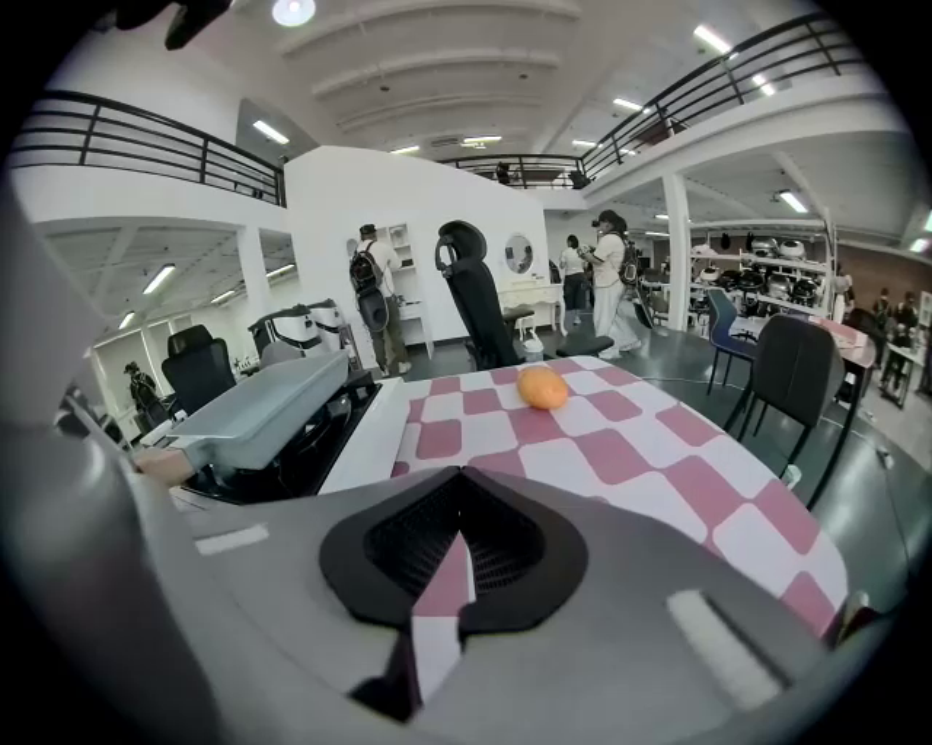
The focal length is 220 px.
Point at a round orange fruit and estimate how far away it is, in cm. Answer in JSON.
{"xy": [543, 387], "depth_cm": 30.6}
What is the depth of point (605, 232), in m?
1.73
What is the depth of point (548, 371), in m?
0.33
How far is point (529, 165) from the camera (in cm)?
383.7
